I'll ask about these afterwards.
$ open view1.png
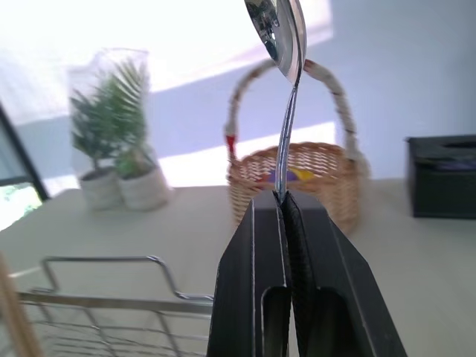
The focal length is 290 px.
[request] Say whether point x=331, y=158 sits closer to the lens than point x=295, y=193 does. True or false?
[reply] false
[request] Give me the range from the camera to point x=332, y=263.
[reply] 6.2 cm
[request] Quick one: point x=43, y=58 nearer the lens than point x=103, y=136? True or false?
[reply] false
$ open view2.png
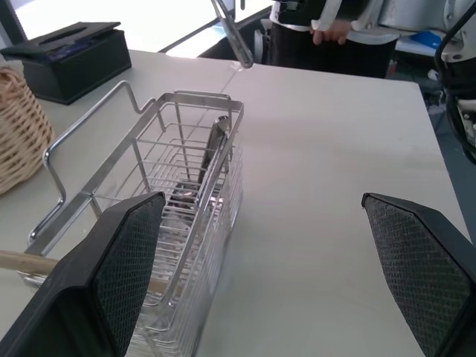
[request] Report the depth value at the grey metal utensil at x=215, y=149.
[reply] 23.5 cm
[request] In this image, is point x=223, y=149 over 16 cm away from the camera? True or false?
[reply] true
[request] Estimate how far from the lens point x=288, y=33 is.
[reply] 88.3 cm
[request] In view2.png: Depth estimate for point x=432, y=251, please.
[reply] 6.6 cm
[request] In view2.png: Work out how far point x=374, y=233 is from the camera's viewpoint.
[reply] 9.8 cm
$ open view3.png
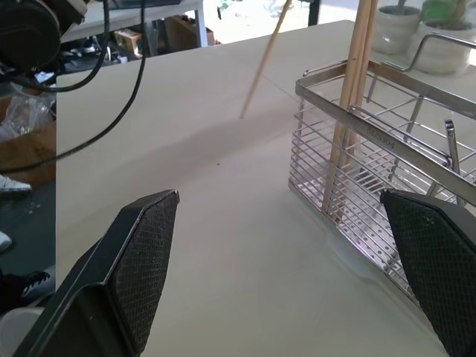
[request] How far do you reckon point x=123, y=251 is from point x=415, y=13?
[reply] 74.6 cm
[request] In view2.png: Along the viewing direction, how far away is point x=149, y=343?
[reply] 17.6 cm
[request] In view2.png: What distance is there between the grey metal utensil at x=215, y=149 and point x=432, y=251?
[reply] 18.5 cm
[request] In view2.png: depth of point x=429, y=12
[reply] 25.7 cm
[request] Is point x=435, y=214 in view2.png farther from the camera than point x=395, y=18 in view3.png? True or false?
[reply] false
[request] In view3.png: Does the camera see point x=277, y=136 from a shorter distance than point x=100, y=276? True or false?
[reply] false
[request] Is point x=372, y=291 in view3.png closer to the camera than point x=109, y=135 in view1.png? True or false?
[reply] true
